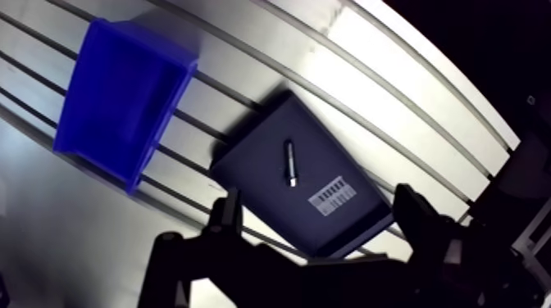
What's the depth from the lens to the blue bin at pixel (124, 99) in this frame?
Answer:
331 mm
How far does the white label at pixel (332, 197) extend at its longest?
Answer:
50 mm
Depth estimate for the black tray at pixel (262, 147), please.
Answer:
351 mm
